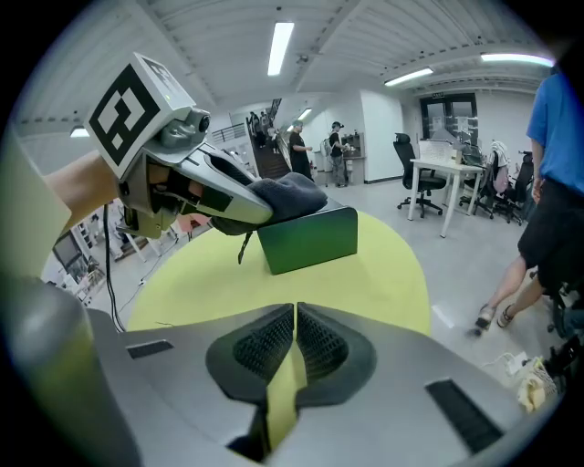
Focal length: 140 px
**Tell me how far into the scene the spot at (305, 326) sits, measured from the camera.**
It's about 0.082 meters away.

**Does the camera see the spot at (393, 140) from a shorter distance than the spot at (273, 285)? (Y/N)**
N.

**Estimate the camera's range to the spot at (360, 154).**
The camera is 3.061 meters from the spot at (360, 154).

